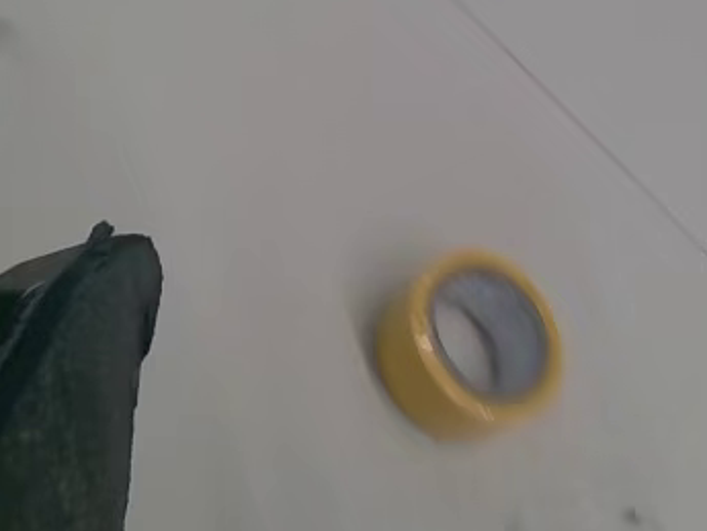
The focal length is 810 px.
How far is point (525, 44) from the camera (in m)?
0.309
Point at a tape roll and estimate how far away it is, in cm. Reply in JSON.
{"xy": [476, 286], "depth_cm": 21.3}
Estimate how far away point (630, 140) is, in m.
0.310
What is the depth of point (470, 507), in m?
0.192
